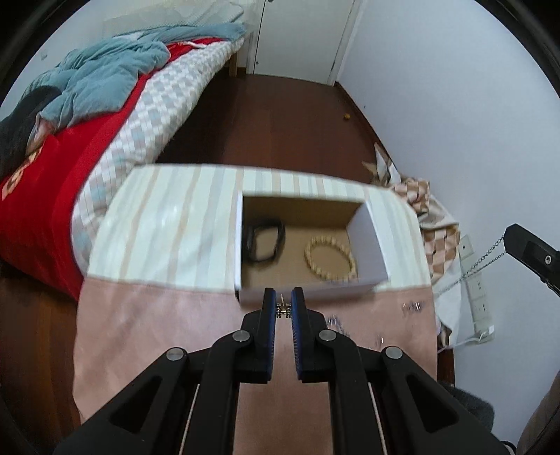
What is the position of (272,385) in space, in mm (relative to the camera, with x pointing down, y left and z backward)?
(176, 12, -210)

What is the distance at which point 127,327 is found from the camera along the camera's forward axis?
8.05 inches

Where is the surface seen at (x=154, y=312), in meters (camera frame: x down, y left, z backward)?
(0.094, 0.161, -0.225)

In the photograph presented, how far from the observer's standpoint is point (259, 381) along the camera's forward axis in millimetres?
67

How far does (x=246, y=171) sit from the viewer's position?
1.200ft

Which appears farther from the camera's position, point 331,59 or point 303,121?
point 331,59

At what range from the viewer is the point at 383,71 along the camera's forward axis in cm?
103.8

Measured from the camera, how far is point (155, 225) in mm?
282

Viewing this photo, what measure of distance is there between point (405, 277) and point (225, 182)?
345 mm

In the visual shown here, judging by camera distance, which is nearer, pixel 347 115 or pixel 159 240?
pixel 159 240

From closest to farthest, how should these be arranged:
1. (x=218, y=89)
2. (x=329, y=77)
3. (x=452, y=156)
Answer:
(x=452, y=156), (x=218, y=89), (x=329, y=77)

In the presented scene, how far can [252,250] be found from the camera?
0.956ft

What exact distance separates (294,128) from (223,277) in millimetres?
1217

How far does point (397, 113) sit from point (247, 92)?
1143mm

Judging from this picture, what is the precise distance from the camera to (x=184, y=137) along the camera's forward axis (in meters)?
1.025

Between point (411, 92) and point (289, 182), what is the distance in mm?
1125

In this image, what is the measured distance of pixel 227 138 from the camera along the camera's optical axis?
106.9 cm
